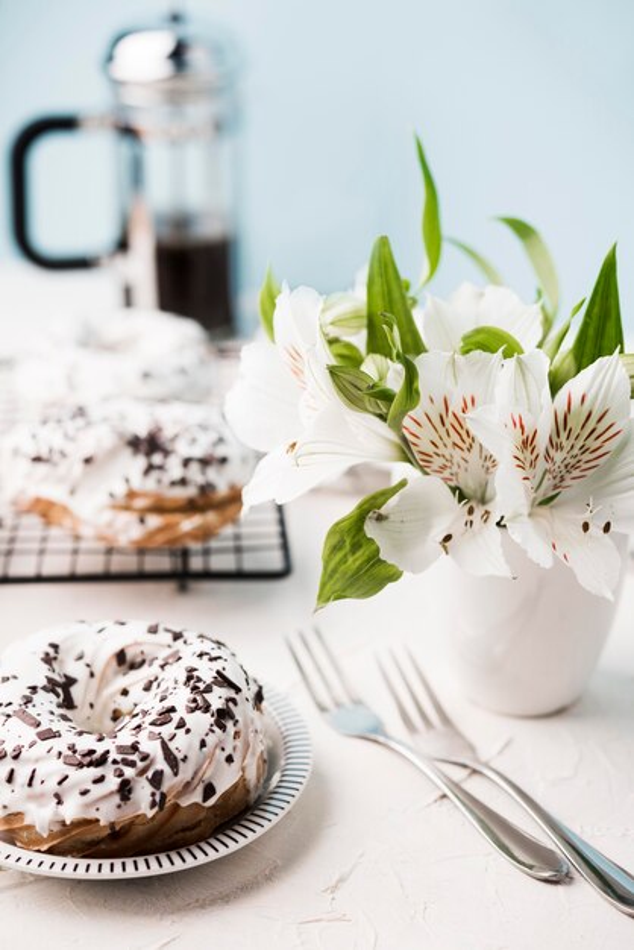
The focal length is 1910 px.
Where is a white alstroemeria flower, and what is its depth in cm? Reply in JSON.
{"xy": [446, 474], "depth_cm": 72.4}
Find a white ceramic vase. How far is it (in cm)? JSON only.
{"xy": [524, 633], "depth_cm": 79.0}
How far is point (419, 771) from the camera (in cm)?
78.0
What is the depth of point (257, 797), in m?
0.731
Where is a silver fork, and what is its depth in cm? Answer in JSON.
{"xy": [375, 732], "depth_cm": 80.2}
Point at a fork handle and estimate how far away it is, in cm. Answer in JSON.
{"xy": [487, 820], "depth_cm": 74.1}
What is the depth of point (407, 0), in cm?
159.7
